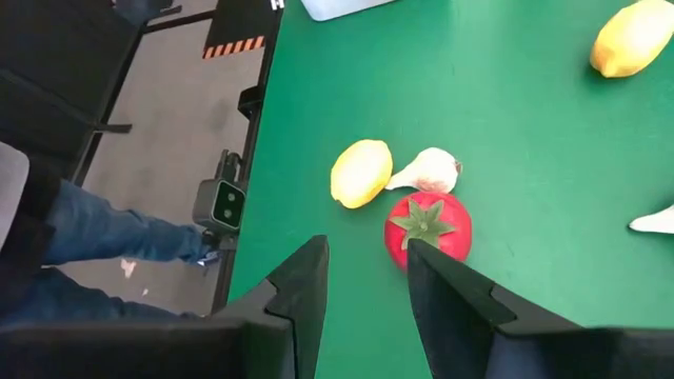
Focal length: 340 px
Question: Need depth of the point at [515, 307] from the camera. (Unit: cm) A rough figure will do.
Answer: approx. 6 cm

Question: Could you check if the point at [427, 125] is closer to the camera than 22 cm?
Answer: no

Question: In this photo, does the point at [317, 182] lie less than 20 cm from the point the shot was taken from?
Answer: no

